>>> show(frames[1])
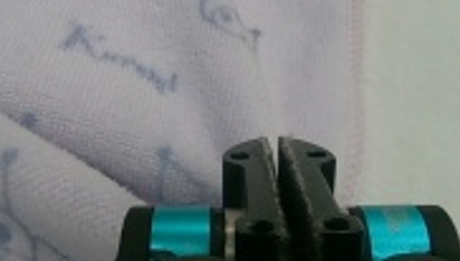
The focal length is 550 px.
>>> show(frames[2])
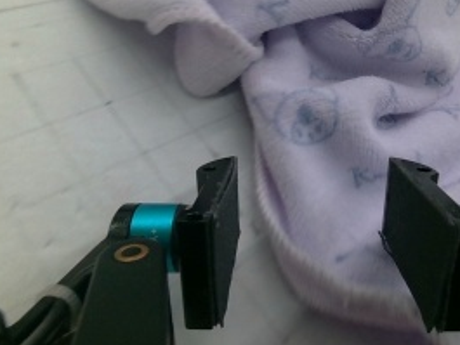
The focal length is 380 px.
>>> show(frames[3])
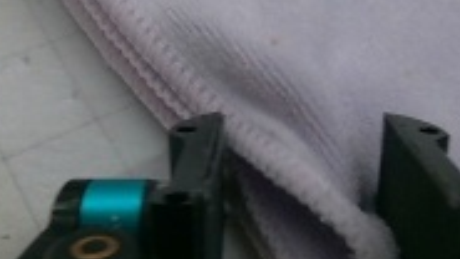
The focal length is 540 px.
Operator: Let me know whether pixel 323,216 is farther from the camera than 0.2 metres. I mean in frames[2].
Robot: Nope.
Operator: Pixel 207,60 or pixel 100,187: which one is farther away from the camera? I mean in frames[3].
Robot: Pixel 207,60 is further.
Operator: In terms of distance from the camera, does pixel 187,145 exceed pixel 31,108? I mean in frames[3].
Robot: Nope.
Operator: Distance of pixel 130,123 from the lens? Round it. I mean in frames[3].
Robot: That's 0.11 metres.
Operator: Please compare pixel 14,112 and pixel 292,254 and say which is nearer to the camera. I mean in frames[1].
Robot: The nearer one is pixel 292,254.
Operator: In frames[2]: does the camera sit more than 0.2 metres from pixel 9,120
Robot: Nope.
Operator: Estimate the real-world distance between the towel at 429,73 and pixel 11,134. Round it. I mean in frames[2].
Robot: Around 0.16 metres, point to point.
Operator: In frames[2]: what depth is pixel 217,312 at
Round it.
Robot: It's 0.07 metres away.
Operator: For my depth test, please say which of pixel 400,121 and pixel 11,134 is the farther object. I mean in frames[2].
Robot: It would be pixel 400,121.
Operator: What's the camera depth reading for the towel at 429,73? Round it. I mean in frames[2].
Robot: It's about 0.15 metres away.
